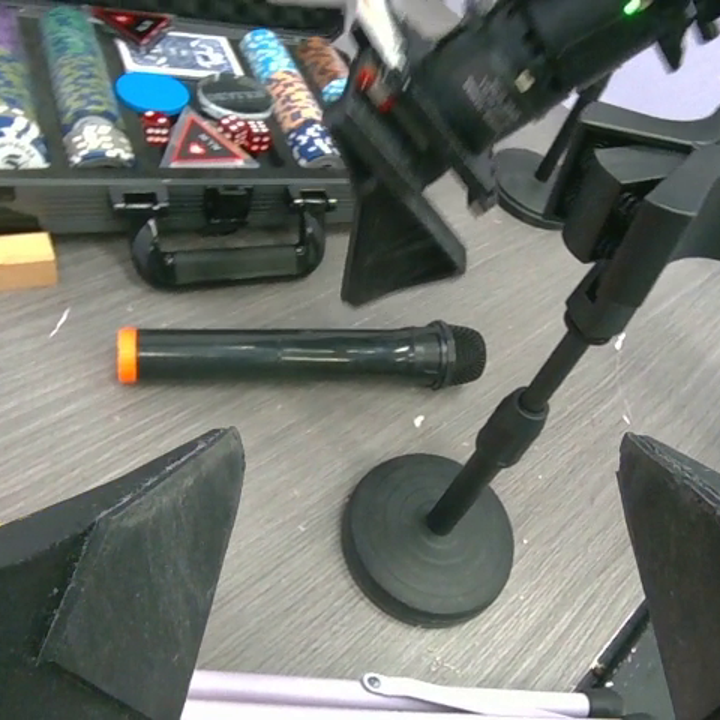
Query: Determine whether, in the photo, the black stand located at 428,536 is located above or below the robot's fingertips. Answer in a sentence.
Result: The black stand located at 428,536 appears below the robot's fingertips in the photo.
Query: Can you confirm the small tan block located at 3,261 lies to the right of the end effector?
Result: No
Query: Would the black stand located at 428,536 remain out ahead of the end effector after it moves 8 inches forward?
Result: No
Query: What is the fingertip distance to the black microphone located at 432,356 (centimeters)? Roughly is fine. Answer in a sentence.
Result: From the end effector fingertips to the black microphone located at 432,356 it is 30 centimeters.
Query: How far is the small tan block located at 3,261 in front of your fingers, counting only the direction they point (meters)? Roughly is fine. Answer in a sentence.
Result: The small tan block located at 3,261 lies ahead of the gripper tips, along the gripper axis, by 0.22 meters.
